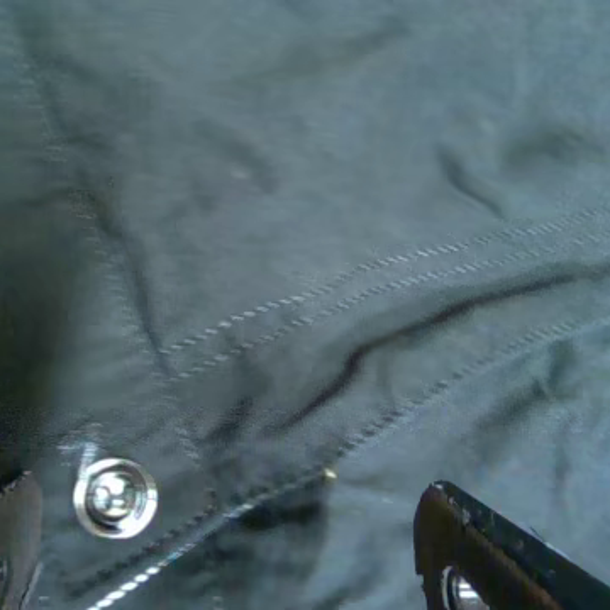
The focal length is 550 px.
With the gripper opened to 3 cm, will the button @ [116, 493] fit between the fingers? Yes.
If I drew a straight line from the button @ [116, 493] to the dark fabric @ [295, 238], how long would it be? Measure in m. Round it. 0.08 m.
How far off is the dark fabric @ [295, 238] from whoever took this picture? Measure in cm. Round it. 14 cm.
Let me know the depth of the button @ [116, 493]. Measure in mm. 128 mm.
